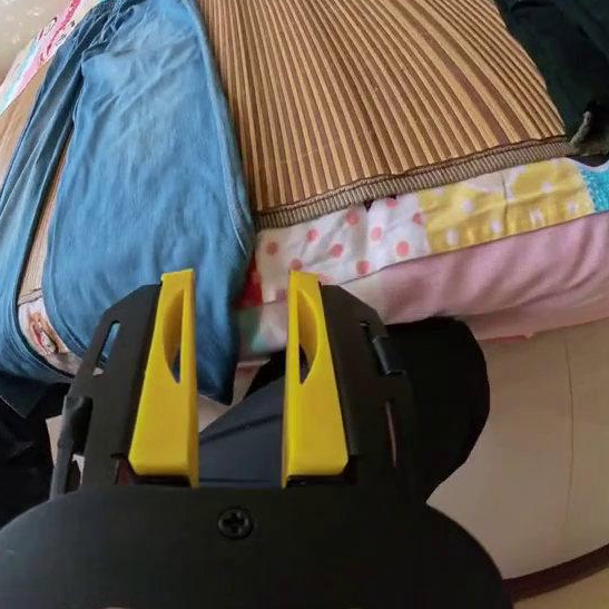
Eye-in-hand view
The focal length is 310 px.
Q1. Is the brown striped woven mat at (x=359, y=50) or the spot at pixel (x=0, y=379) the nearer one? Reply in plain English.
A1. In the depth comparison of the brown striped woven mat at (x=359, y=50) and the spot at pixel (x=0, y=379), the closer one is the brown striped woven mat at (x=359, y=50).

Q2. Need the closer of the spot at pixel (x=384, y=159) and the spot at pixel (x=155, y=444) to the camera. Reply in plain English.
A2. Weighing the spot at pixel (x=384, y=159) against the spot at pixel (x=155, y=444) for camera distance, the nearer is the spot at pixel (x=155, y=444).

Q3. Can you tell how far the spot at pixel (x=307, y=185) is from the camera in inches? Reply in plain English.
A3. The spot at pixel (x=307, y=185) sits 8.2 inches from the camera.

